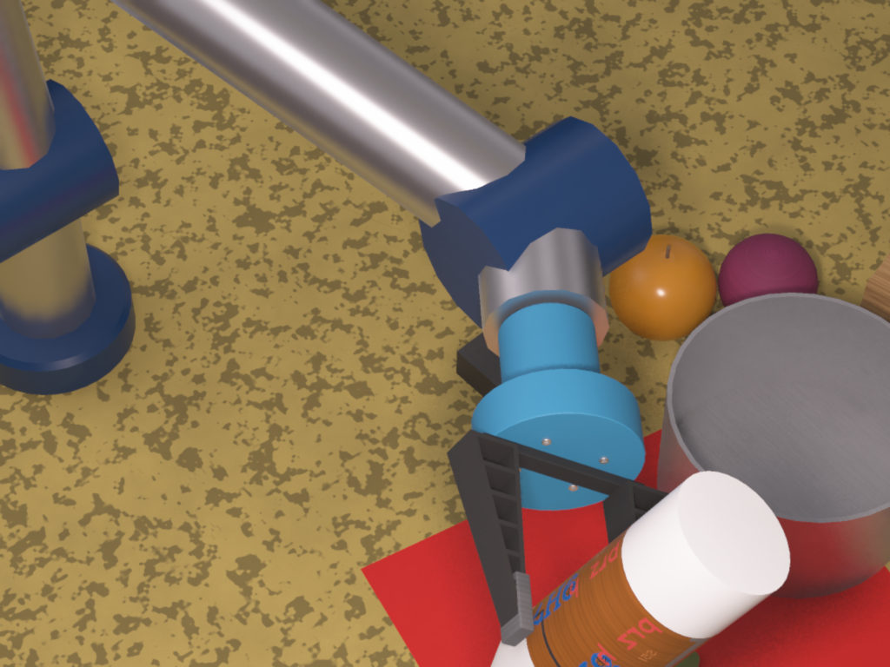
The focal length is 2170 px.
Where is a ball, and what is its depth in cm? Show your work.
Position in the image: (766, 269)
Endpoints: (719, 273), (812, 260)
Apparent size = sqrt((812 - 719)^2 + (273 - 260)^2) = 94 px
Physical size: about 6.2 cm
Distance = focal length * physical size / apparent size = 2170 * 6.2 / 94 = 143.1 cm
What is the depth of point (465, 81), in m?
1.61
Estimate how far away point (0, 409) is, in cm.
143.0
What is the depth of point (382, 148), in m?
1.13
